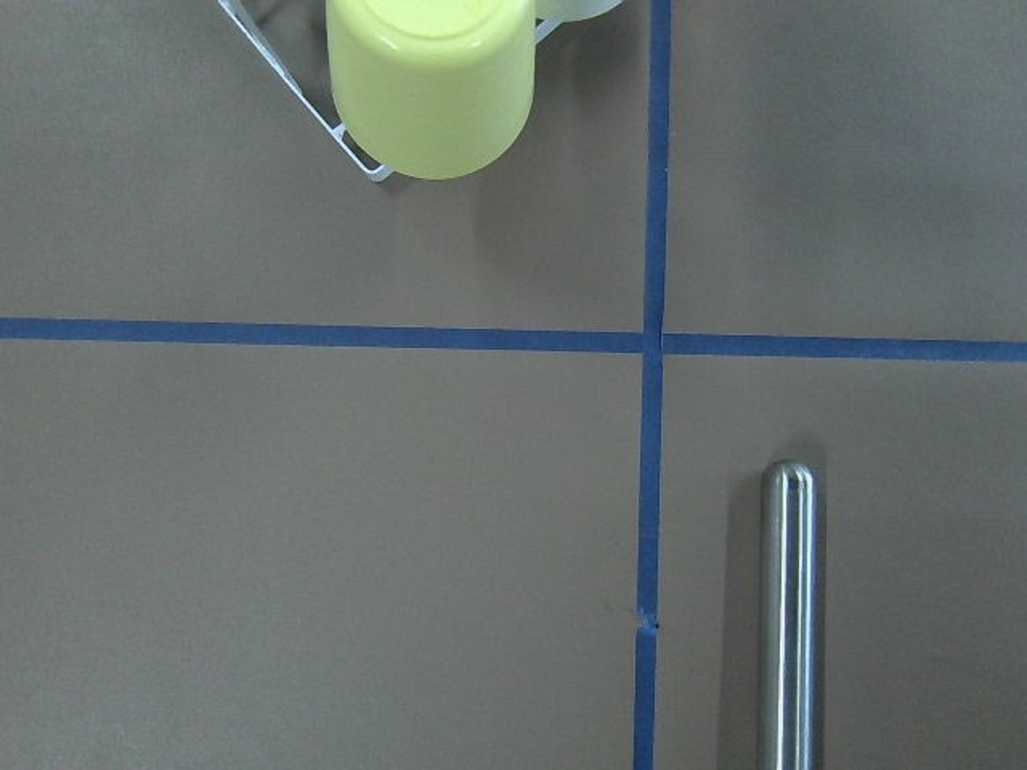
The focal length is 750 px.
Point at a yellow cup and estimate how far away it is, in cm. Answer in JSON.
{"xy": [434, 79], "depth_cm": 21.1}
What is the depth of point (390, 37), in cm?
20.0
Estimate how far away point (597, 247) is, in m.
0.359
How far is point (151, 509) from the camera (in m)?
0.358
